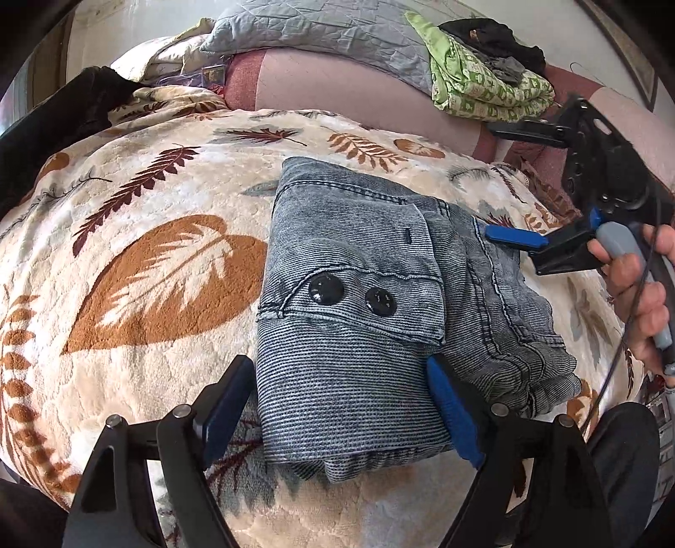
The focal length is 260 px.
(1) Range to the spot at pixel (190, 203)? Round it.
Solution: Approx. 0.20 meters.
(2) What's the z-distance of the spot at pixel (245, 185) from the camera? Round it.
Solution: Approx. 0.23 meters.
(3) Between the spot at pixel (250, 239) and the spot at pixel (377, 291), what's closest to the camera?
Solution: The spot at pixel (377, 291).
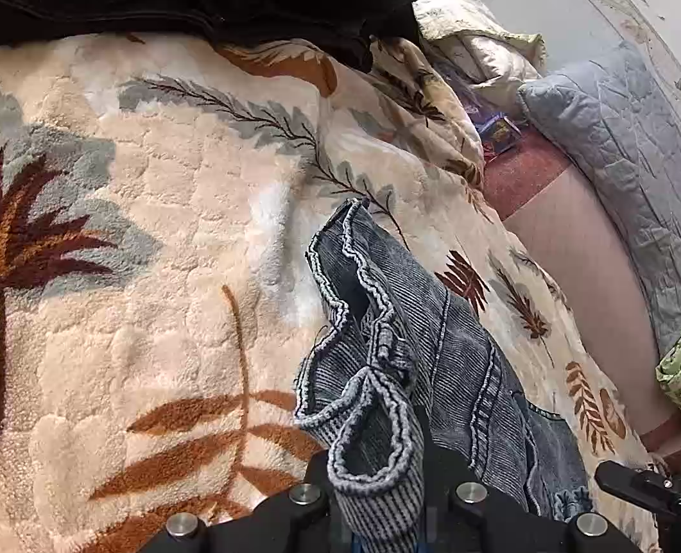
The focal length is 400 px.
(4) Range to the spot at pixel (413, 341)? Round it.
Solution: Approx. 0.16 meters.
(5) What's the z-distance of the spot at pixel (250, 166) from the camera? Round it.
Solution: Approx. 0.21 meters.
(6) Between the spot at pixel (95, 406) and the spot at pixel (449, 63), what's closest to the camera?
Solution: The spot at pixel (95, 406).
